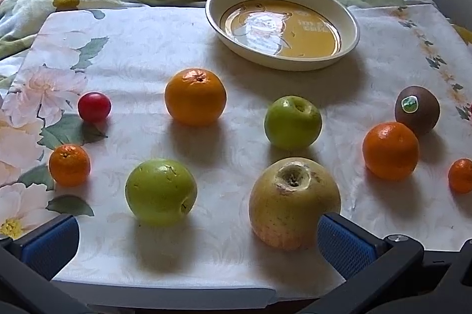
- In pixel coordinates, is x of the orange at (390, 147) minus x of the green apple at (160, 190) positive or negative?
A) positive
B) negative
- A)
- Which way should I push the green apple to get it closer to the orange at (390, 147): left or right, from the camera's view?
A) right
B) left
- A)
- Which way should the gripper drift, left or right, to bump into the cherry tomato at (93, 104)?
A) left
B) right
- A)
